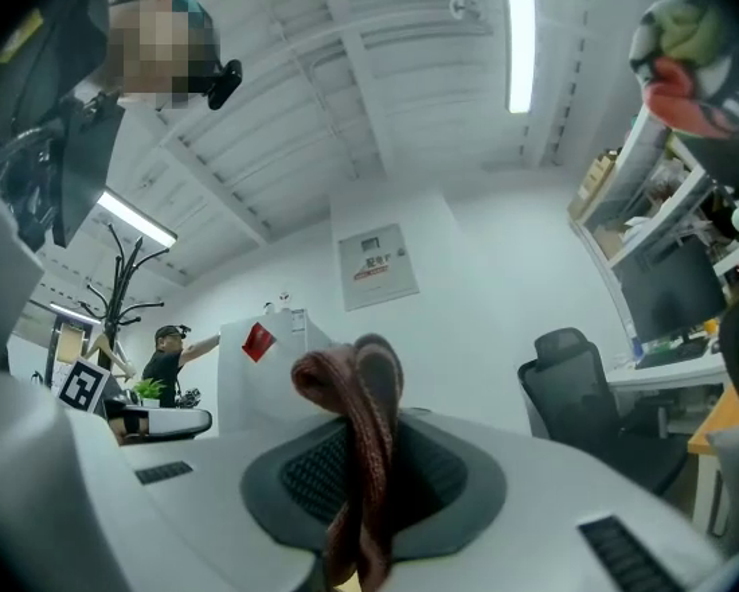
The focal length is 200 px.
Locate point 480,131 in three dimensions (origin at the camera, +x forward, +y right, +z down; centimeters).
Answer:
(143.1, 100.1, -154.7)

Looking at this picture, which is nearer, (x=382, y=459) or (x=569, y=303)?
(x=382, y=459)

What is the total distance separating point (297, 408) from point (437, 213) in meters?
1.465

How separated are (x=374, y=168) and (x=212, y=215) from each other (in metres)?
1.728

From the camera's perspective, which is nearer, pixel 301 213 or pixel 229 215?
pixel 229 215

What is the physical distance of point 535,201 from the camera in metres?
1.416

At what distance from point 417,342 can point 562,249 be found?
4.622 feet

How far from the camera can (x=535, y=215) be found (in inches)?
53.66

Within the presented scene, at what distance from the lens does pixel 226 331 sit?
3.118 ft

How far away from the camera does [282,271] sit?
1.869m

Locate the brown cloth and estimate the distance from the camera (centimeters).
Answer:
[359,450], 8.3 centimeters

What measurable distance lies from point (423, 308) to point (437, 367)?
1.109 feet

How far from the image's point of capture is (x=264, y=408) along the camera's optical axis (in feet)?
2.565

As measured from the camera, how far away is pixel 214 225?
1.888 m

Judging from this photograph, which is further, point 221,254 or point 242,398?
point 221,254

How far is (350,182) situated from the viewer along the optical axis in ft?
5.830

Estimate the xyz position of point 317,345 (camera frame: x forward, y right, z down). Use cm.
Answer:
(107.8, -28.7, 26.9)

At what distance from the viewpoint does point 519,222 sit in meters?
1.381
